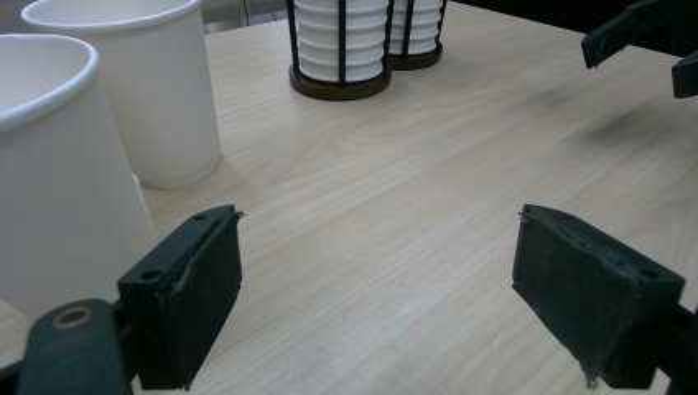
In this photo, does point (632, 346) lie less than 10 centimetres from the point the shot was taken from? Yes or no?
Yes.
depth of point (471, 241)
(in cm)
20.9 centimetres.
how far point (632, 346) from point (570, 153)
(in cm)
25.4 centimetres.
How far away does point (262, 277) sit from the point where this was shot? (in cm)
18.7 centimetres.
What's the z-distance of point (325, 23) from the camera? (in cm)
30.6 centimetres.
